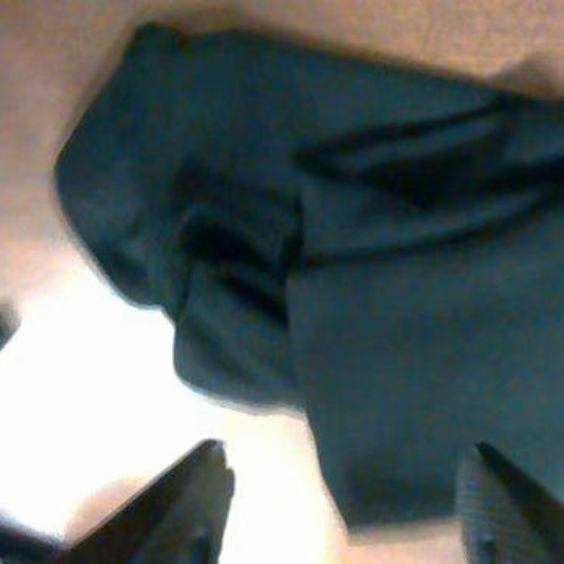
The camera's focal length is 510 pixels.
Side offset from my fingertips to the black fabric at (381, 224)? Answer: 0.6 inches to the right
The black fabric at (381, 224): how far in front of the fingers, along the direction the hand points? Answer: Approximately 5.9 inches
